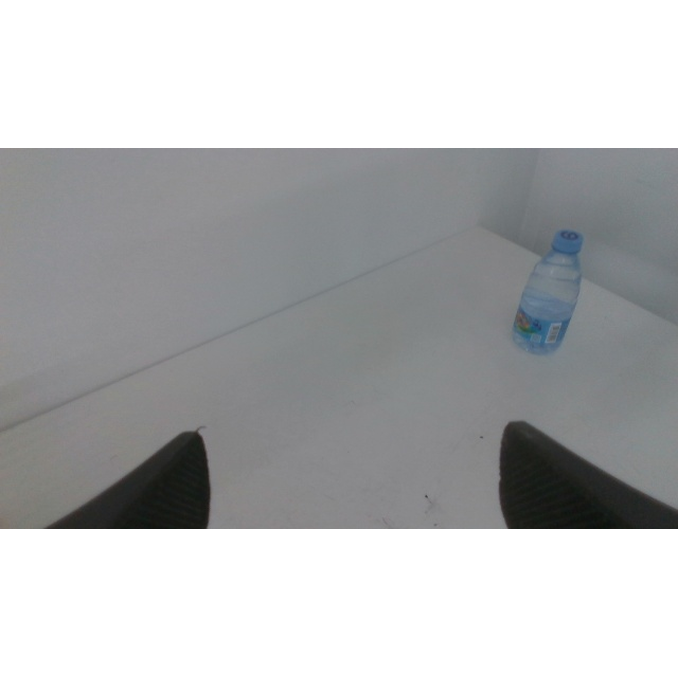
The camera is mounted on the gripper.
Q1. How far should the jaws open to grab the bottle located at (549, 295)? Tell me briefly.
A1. Around 63 millimeters, I'd say.

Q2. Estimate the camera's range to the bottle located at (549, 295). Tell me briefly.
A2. Estimated at 570 millimeters.

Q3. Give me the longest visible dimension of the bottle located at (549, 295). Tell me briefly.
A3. Around 158 millimeters, longest side.

